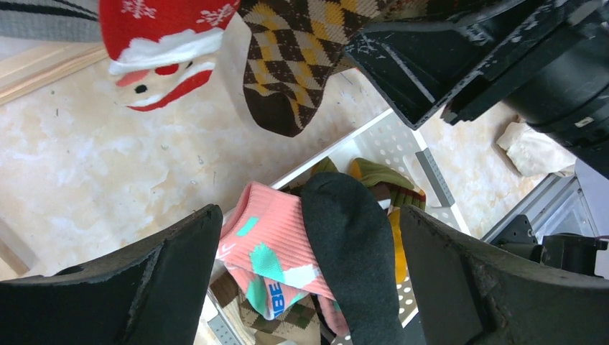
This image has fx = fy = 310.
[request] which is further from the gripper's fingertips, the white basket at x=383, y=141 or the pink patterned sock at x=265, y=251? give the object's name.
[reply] the white basket
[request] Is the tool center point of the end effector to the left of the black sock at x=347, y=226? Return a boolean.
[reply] true
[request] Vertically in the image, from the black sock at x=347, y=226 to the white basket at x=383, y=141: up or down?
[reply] up
